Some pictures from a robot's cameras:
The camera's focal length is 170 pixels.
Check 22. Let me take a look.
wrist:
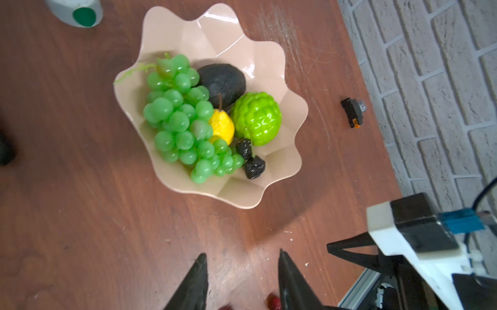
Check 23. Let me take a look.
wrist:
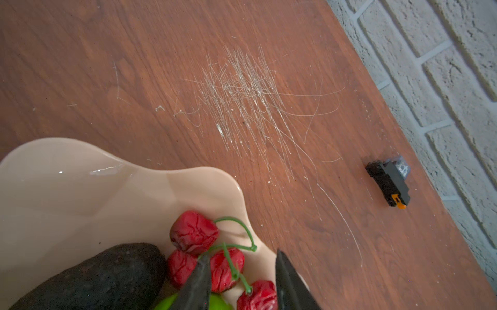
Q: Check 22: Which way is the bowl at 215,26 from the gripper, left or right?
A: left
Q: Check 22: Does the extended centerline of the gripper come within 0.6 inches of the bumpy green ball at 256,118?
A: no
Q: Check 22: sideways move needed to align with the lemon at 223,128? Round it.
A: 1 inch to the left
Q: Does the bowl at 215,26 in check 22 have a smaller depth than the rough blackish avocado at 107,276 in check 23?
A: no
